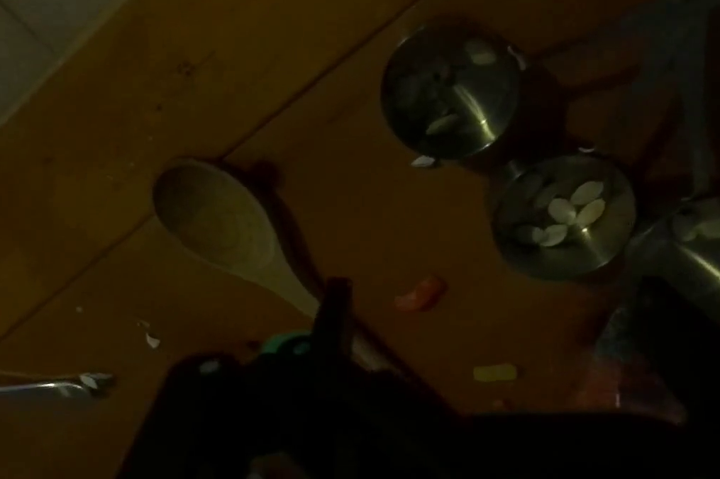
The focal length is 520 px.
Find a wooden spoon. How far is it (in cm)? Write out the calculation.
Position in the image: (212, 214)
Opposite edges: (158, 178), (301, 273)
Span in pixels = √((301 - 158)² + (273 - 178)²) = 172 px
True span ≈ 9.1 cm
Depth = focal length × true span / span in pixels = 520 × 9.1 / 172 = 27.5 cm
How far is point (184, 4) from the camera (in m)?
0.240
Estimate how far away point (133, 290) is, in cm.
31.8
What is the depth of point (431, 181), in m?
0.284
